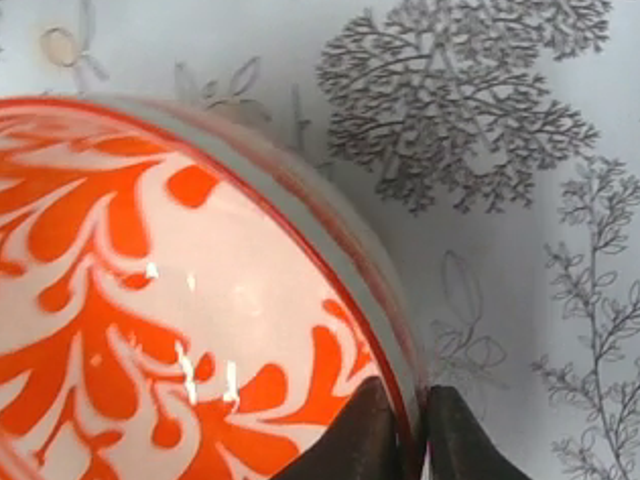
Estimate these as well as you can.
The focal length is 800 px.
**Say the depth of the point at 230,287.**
185 millimetres

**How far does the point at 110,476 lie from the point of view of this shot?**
185 millimetres

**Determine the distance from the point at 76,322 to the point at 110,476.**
36 millimetres

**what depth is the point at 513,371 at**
196 millimetres

